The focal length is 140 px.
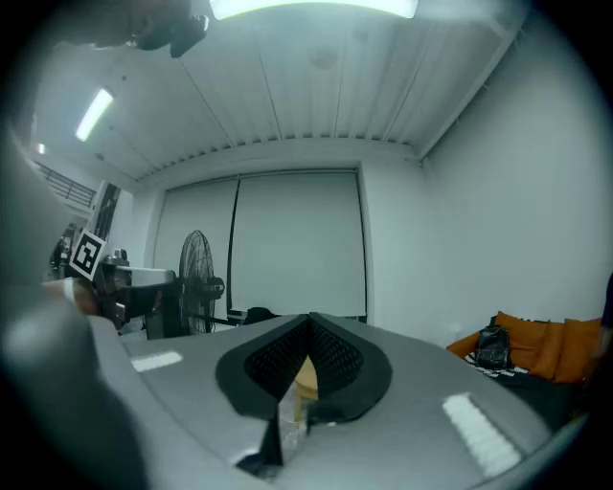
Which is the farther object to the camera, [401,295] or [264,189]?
[264,189]

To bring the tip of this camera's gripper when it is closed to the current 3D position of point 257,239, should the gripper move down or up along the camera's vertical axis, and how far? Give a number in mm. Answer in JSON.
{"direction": "up", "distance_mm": 91}

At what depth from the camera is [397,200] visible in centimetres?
158.9

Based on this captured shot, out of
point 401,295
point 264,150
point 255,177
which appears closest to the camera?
point 401,295

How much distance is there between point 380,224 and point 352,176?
830 mm

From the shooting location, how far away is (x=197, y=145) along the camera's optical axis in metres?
1.629

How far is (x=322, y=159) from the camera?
1751 millimetres

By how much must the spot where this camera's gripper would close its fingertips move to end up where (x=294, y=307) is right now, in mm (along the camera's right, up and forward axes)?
(-167, -725, 1529)

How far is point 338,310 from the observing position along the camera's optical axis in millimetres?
1598

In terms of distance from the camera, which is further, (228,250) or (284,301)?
(228,250)

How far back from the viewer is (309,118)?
1412mm

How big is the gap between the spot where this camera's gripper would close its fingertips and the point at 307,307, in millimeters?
1681

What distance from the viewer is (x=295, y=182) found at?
1926 mm

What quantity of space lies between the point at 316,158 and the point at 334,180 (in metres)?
0.388

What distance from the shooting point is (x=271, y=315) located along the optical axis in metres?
1.542

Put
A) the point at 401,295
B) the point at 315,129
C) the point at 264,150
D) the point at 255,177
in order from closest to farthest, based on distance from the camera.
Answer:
the point at 401,295 < the point at 315,129 < the point at 264,150 < the point at 255,177

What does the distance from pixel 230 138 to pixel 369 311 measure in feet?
9.474

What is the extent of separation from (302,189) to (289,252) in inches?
34.36

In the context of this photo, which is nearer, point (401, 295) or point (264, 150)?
point (401, 295)

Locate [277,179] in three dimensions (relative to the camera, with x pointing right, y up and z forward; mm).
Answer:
(-457, 910, 1953)

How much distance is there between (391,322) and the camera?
134.0 centimetres

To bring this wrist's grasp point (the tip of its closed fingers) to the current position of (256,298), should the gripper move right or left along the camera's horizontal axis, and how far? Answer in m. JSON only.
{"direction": "left", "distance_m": 0.654}

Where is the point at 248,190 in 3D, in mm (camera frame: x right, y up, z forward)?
(-883, 756, 1952)

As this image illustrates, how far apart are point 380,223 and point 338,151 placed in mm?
1084

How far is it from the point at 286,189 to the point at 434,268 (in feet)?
7.079

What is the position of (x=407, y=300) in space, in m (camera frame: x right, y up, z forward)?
(1.098, -0.642, 1.371)

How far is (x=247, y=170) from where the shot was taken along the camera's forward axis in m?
1.939
